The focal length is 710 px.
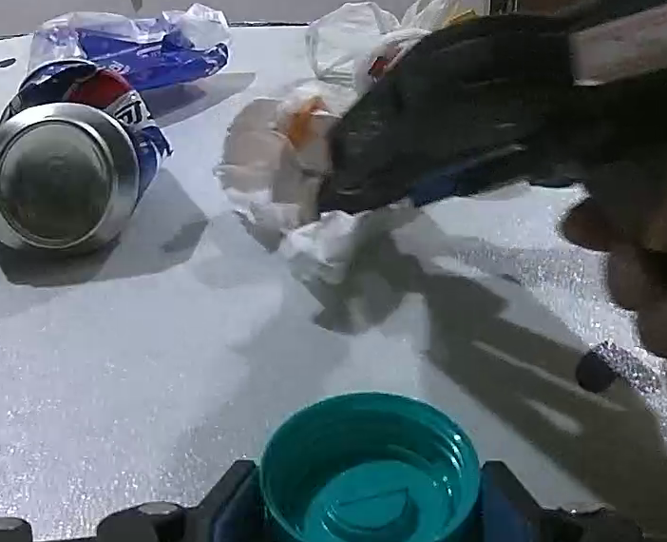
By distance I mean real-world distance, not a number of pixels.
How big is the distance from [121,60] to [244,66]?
10.6cm

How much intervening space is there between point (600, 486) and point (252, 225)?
0.174 metres

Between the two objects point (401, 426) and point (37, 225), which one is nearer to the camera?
point (401, 426)

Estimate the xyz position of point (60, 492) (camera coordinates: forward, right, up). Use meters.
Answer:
(0.171, -0.072, -0.057)

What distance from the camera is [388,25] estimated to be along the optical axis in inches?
15.79

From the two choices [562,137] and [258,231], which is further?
[258,231]

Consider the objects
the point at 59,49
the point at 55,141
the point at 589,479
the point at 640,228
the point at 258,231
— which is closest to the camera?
the point at 640,228

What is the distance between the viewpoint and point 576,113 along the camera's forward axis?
139 millimetres

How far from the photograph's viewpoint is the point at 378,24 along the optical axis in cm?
40.1

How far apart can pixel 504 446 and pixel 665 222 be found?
0.255 ft

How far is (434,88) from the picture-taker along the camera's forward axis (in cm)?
15.8

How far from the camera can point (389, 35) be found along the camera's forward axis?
1.241ft

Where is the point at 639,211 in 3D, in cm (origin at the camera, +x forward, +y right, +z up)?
(14.1, 6.5, 1.3)

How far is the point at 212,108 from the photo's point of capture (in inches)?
16.17

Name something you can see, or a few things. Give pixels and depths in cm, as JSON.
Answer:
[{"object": "teal plastic bottle cap", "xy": [369, 491], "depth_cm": 14.7}]

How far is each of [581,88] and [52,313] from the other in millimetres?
191

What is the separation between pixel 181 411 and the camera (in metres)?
0.198

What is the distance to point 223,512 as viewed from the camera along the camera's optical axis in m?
0.112
